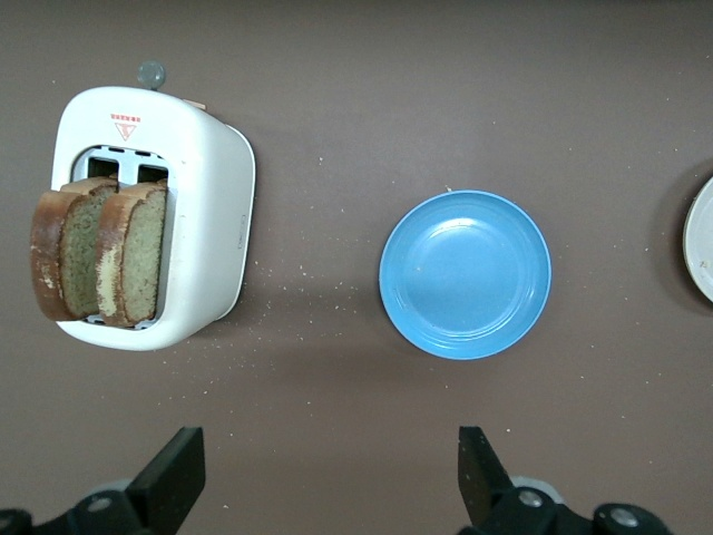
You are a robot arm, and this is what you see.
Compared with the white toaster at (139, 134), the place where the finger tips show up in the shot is lower.
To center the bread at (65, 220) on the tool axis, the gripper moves 19.2 cm left and 8.6 cm up.
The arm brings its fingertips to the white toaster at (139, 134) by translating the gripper 16.8 cm left, 15.7 cm up and 19.6 cm forward.
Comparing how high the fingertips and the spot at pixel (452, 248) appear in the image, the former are lower.
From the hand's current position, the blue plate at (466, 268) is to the right.
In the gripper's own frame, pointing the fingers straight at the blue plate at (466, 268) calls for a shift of 13.6 cm right and 3.6 cm up.
